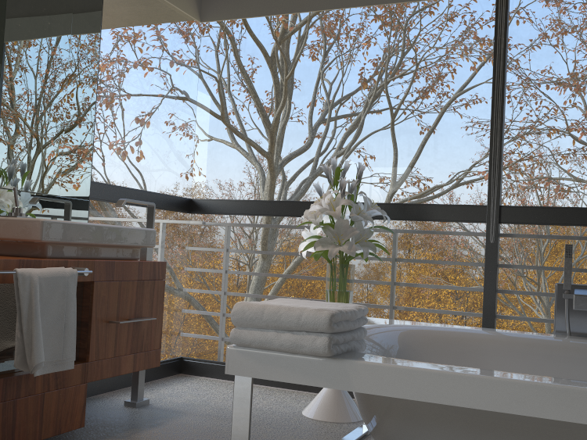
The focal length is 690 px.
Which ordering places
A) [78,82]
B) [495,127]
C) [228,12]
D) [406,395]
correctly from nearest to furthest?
[406,395] → [78,82] → [495,127] → [228,12]

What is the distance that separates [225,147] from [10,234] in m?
4.31

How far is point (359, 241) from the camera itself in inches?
132

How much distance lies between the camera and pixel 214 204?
4.23 metres

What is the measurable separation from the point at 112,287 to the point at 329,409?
119 centimetres

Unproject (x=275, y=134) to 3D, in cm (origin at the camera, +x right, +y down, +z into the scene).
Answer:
(-44, -212, 1710)

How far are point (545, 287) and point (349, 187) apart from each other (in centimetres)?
3176

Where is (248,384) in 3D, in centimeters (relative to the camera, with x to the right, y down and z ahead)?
(-13, 47, 196)

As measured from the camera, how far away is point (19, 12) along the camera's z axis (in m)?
2.90

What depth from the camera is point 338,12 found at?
61.8 ft

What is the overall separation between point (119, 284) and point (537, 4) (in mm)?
4370

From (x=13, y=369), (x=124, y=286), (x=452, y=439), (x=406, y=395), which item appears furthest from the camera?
(x=124, y=286)

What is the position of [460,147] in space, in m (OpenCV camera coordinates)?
(1.33, -0.58, 5.59)

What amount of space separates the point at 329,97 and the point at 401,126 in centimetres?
1386

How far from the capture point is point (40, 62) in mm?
3024

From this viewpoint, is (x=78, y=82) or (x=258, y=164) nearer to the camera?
(x=78, y=82)

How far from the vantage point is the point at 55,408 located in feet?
8.33

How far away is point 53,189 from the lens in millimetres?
3124

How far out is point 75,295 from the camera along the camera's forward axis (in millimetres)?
2499

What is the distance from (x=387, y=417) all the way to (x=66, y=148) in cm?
198

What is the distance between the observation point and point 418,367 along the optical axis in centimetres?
179

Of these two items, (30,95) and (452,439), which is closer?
(452,439)
